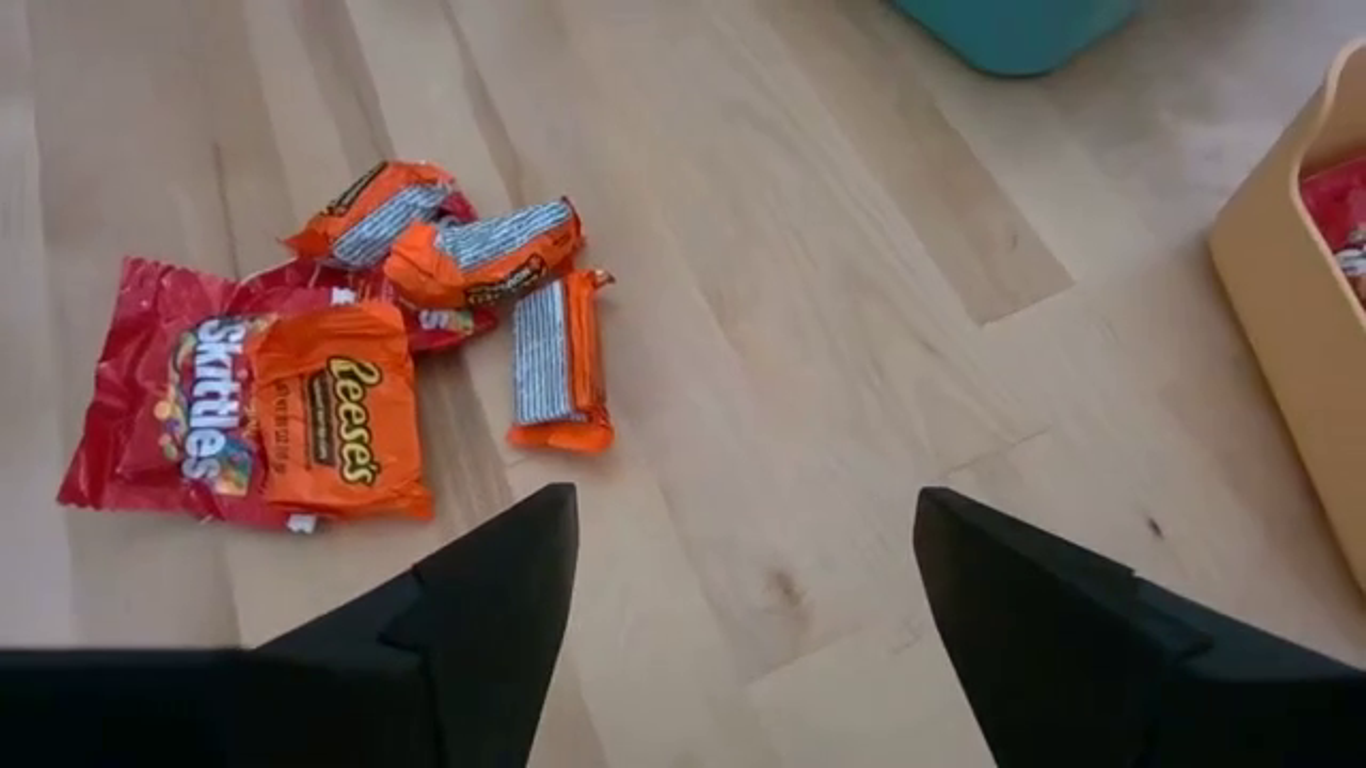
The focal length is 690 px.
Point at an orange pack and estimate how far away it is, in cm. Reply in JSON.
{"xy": [334, 402], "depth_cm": 22.5}
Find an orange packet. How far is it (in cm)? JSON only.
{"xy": [558, 359], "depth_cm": 23.7}
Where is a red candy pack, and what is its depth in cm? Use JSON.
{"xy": [167, 451], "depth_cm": 21.5}
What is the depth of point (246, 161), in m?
0.285
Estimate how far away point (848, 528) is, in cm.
23.5
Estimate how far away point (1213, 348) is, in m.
0.266
